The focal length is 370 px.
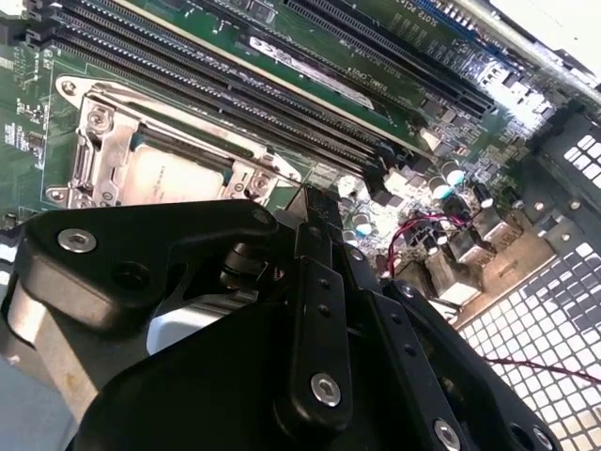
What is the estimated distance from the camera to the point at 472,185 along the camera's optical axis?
0.182m

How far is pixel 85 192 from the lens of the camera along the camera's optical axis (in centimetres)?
16.5

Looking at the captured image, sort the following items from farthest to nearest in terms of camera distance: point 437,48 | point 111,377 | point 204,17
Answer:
1. point 437,48
2. point 204,17
3. point 111,377

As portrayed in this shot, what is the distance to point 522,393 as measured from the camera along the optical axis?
161 mm

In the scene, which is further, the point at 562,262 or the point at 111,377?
the point at 562,262

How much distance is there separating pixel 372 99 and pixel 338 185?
0.047 m

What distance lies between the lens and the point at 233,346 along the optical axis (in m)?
0.071

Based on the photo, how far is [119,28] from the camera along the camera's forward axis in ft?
0.406

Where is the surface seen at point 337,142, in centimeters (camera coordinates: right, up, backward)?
(1.6, 3.5, -15.6)

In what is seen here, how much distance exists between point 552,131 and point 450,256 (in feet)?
0.252

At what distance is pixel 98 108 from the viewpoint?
142 mm

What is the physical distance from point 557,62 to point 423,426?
74mm

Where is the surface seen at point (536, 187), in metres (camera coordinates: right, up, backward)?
(0.114, 0.018, -0.177)

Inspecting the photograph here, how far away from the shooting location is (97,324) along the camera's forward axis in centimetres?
6.6

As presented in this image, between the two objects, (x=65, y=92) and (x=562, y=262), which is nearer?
(x=65, y=92)

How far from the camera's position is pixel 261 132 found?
0.154 meters

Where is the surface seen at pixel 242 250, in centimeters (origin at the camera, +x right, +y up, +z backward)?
(-1.6, -0.7, -10.5)

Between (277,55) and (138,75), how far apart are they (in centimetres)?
5.3

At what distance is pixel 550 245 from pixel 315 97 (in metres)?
0.134

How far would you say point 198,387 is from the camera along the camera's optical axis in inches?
2.40

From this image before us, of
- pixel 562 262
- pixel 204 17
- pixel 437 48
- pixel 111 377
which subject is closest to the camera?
pixel 111 377

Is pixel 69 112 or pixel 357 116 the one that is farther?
pixel 69 112

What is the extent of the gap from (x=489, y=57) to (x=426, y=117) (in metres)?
0.031
